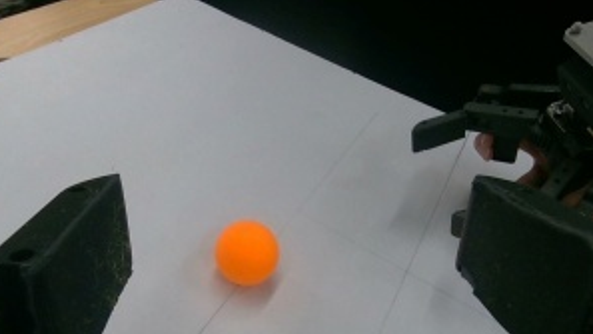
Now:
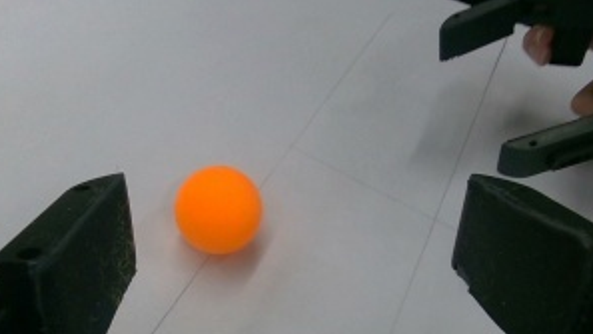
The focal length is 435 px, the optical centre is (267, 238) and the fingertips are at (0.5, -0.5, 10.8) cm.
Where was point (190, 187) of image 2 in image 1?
[228, 232]
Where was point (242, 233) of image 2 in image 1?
[265, 268]
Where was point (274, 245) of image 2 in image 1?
[285, 281]
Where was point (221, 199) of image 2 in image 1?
[252, 243]
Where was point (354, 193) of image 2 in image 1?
[346, 247]
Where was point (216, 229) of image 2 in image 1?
[247, 264]
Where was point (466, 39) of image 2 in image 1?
[433, 137]
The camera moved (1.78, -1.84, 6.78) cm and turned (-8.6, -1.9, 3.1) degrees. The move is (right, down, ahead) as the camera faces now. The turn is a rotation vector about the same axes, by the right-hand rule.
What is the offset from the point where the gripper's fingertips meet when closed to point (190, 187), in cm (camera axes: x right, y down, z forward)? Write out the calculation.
In image 1: (228, 232)
Lens distortion: small
Corrected for the turn = (228, 232) rotated by (8.6, 1.9, -3.1) degrees = (240, 168)
Parallax in x = 240 - 190 = 50 px
Pixels from centre = 240 - 267 = -27 px
Depth = (focal length * move right - pixels from centre * move ahead) / parallax = (435 * 1.78 - (-27) * 6.78) / 50 = (774.3 - (-183.06)) / 50 = 957.36 / 50 = 19.1 cm
Right of the camera = (x - centre x) * depth / focal length = (190 - 267) * 19.1 / 435 = -3.4 cm
Down from the camera = (y - centre y) * depth / focal length = (187 - 238) * 19.1 / 435 = -2.2 cm
Offset = (right, down, depth) - fingertips = (-3.4, -2.2, 19.1) - (0.5, -0.5, 10.8) = (-3.9, -1.7, 8.3) cm
Between the fingers? no
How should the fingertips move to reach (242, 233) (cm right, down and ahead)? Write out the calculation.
In image 1: (265, 268)
Lens distortion: small
Corrected for the turn = (265, 268) rotated by (8.6, 1.9, -3.1) degrees = (279, 202)
Parallax in x = 279 - 242 = 37 px
Pixels from centre = 279 - 267 = 12 px
Depth = (focal length * move right - pixels from centre * move ahead) / parallax = (435 * 1.78 - 12 * 6.78) / 37 = (774.3 - 81.36) / 37 = 692.94 / 37 = 18.7 cm
Right of the camera = (x - centre x) * depth / focal length = (242 - 267) * 18.7 / 435 = -1.1 cm
Down from the camera = (y - centre y) * depth / focal length = (233 - 238) * 18.7 / 435 = -0.2 cm
Offset = (right, down, depth) - fingertips = (-1.1, -0.2, 18.7) - (0.5, -0.5, 10.8) = (-1.6, 0.3, 7.9) cm
Between the fingers? no
